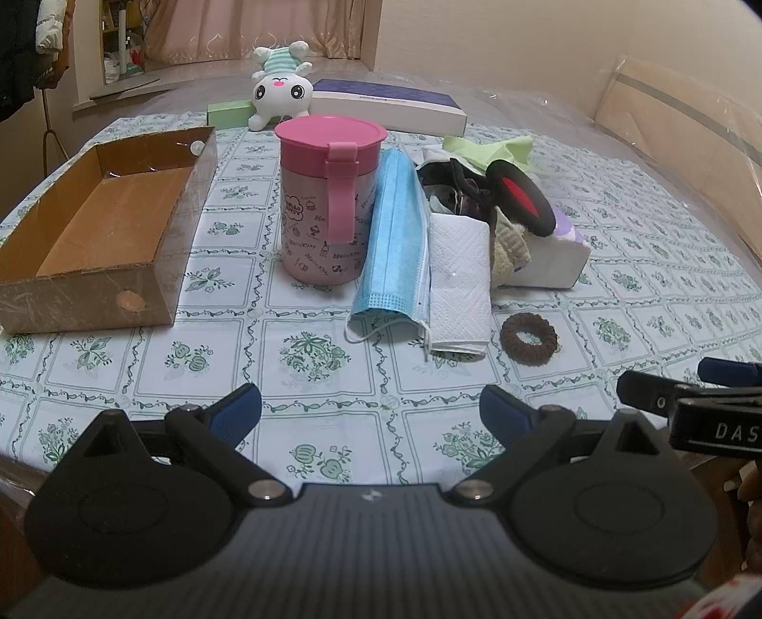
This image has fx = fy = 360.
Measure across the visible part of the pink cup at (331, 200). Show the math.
Real size ≈ 7.8 cm
Opposite edges: (281, 200), (373, 200)
Size in the image = 373 − 281 = 92 px
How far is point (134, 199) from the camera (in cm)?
39.6
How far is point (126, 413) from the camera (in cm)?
20.4
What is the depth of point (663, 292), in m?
0.382
